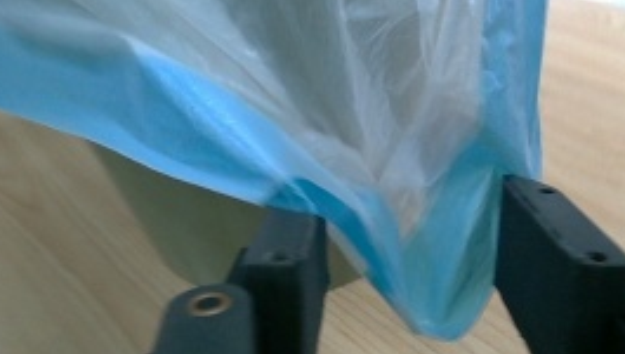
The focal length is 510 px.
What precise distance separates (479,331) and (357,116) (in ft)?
0.50

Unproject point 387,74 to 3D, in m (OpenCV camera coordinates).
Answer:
(0.018, -0.025, 0.123)

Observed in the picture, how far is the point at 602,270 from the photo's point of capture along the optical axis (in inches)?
2.61

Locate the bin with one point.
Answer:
(189, 213)

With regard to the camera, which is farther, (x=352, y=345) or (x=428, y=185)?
(x=352, y=345)

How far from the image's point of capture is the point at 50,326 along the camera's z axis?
0.26 meters

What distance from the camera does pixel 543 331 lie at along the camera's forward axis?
0.08m

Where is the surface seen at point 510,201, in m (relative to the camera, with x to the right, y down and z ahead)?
(0.037, 0.005, 0.092)

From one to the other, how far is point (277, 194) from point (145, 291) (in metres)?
0.19

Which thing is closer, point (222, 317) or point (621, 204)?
point (222, 317)

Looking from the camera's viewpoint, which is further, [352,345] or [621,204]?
[621,204]

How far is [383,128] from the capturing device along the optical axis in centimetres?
12.0

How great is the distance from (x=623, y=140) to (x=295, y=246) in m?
0.32

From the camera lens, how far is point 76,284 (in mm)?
273

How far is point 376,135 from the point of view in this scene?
0.12 meters

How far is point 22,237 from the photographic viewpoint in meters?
0.30

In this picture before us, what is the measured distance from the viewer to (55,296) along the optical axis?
26.8 centimetres
